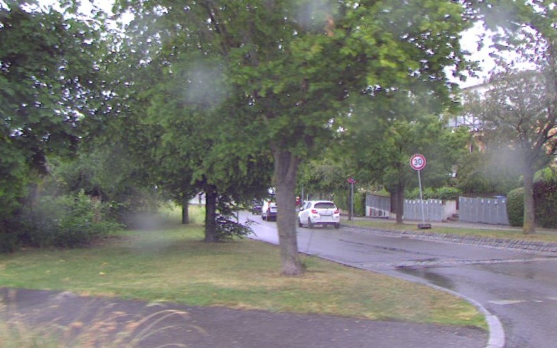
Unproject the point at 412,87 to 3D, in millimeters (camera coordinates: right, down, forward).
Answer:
(1848, -1173, 9195)

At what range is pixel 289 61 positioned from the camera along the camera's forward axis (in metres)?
8.95

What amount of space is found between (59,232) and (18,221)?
1.25 m

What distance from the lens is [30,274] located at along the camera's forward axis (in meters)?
11.3

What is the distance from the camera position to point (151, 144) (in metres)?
17.6

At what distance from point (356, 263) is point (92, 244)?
30.1ft

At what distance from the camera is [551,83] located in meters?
18.5

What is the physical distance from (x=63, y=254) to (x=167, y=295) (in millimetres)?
7489

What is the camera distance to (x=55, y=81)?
1507 cm

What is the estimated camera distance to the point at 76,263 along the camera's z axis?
13105 mm

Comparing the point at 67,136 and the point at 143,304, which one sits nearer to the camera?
the point at 143,304

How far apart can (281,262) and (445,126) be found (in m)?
20.5

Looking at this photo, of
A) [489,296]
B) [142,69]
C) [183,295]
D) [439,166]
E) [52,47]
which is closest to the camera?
[183,295]

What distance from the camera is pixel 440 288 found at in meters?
9.78

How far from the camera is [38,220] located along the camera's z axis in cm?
1879

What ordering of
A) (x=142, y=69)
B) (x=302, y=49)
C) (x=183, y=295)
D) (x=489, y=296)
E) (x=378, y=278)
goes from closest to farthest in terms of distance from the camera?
(x=302, y=49), (x=183, y=295), (x=489, y=296), (x=378, y=278), (x=142, y=69)

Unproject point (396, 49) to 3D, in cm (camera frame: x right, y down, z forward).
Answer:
(146, -150, 820)

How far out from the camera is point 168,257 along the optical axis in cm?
1442

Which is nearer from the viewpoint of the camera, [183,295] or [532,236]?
[183,295]

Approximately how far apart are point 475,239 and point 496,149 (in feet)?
9.65

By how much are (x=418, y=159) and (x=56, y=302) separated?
67.5 ft

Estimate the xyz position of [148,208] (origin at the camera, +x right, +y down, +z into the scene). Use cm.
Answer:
(-638, 165, 3033)

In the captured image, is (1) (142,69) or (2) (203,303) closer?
(2) (203,303)
